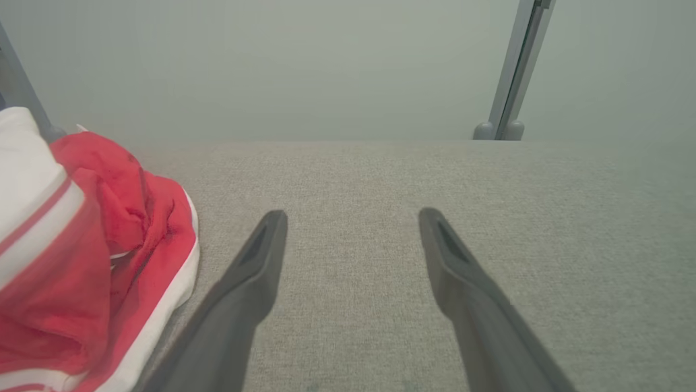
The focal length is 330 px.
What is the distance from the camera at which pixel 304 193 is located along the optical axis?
0.296 metres

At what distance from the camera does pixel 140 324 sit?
0.178 meters

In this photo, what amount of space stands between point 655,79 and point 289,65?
2.538ft

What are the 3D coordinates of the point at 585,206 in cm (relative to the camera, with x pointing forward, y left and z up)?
(27.0, -20.2, -0.9)

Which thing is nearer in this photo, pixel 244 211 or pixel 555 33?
pixel 244 211

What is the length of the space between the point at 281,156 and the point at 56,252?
0.792ft

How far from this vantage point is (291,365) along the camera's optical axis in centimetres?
17.1

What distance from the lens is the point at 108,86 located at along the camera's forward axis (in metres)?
0.666

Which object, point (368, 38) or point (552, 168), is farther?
point (368, 38)

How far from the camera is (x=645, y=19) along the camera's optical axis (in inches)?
23.33

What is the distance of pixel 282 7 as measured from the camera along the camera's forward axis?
0.590 metres

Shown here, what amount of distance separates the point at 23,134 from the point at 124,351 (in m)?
0.134

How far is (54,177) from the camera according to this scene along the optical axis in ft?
0.508

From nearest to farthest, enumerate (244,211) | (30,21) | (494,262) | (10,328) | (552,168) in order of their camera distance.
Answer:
1. (10,328)
2. (494,262)
3. (244,211)
4. (552,168)
5. (30,21)

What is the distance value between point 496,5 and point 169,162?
1.992 ft

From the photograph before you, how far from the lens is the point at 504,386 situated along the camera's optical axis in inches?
2.23

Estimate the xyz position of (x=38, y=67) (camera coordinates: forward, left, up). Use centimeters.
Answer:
(63.5, 60.7, 25.1)

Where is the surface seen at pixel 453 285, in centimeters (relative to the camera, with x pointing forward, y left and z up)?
(7.7, -2.5, -2.1)

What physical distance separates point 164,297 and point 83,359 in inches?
1.86

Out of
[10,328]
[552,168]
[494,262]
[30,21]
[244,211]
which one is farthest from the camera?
[30,21]

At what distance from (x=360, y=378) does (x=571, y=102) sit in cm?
78.2

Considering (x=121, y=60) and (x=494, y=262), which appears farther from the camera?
(x=121, y=60)

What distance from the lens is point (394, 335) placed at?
7.14 inches
